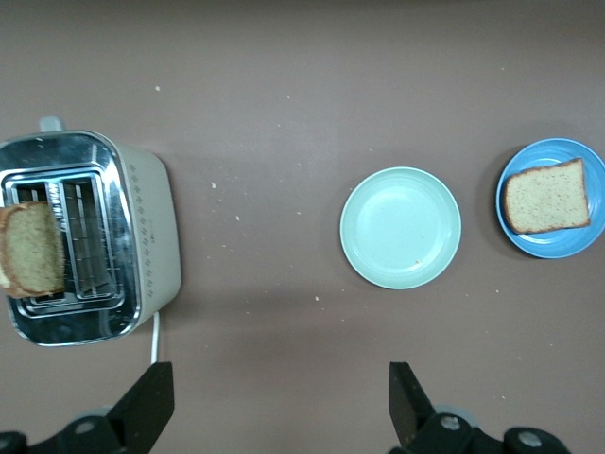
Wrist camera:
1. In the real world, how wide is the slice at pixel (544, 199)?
5.4 inches
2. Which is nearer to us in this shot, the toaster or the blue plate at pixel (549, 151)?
the toaster
